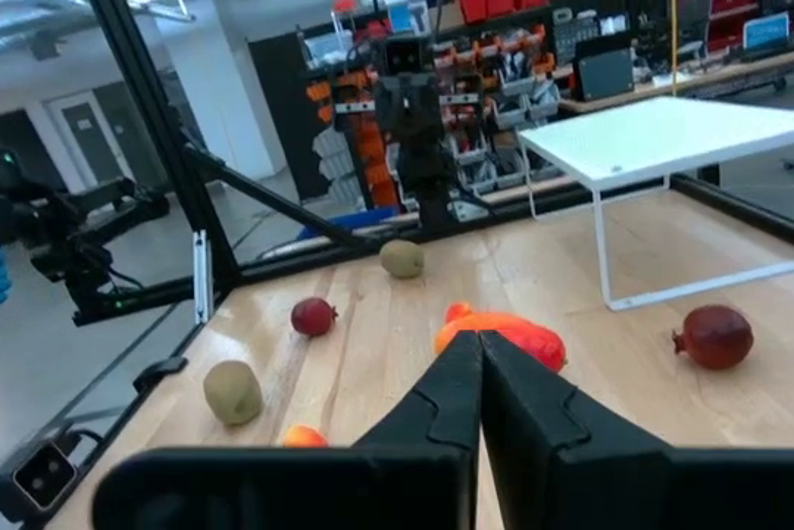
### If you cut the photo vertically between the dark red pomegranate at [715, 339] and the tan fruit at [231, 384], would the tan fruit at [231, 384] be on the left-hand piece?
Yes.

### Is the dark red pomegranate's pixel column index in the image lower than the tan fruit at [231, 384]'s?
No.

